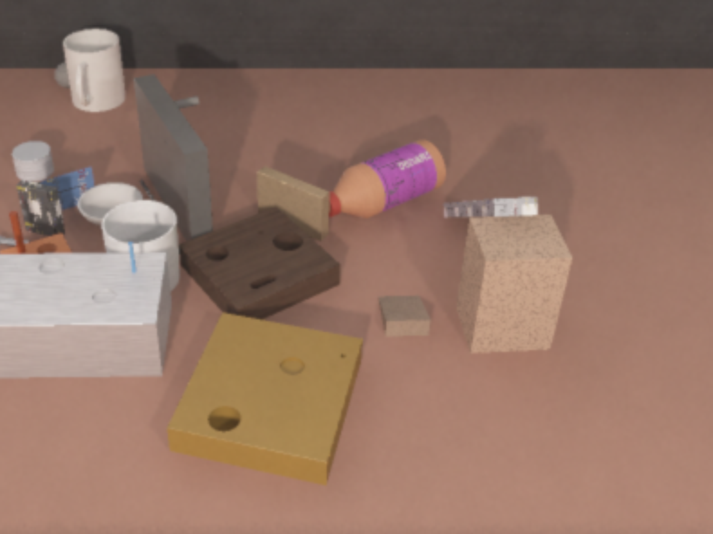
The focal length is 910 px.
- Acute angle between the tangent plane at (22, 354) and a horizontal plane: 90°
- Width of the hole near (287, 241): 3.5 centimetres
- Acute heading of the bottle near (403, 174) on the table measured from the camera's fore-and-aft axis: 50°
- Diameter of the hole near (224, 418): 3.1 centimetres
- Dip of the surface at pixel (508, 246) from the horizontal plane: 0°
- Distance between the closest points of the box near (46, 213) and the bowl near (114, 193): 2.3 centimetres
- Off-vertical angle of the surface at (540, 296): 0°
